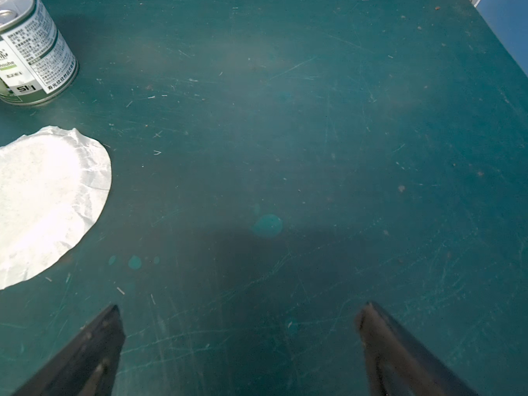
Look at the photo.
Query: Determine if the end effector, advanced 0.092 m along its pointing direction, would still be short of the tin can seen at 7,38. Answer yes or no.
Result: Yes.
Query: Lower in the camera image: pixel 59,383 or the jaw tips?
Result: Pixel 59,383.
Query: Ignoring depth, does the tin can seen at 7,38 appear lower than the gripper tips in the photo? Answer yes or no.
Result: No.
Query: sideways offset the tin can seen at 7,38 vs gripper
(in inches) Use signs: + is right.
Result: -6.8
